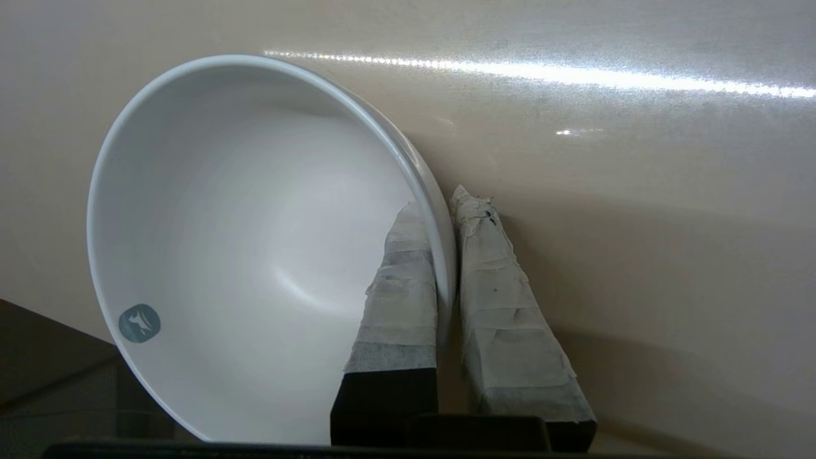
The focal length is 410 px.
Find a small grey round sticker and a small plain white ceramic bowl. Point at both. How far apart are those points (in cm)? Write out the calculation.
Small grey round sticker: at (140, 324), depth ≈ 14.2 cm
Small plain white ceramic bowl: at (259, 176), depth ≈ 15.5 cm
Gap across the image ≈ 6.5 cm
Depth gap = 15.5 - 14.2 = 1.3 cm
Straight-line distance = sqrt(gap across the image^2 + depth gap^2) = sqrt(6.5^2 + 1.3^2) = 6.6 cm
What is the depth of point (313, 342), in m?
0.162
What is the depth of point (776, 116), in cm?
10.4
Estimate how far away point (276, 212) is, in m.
0.164
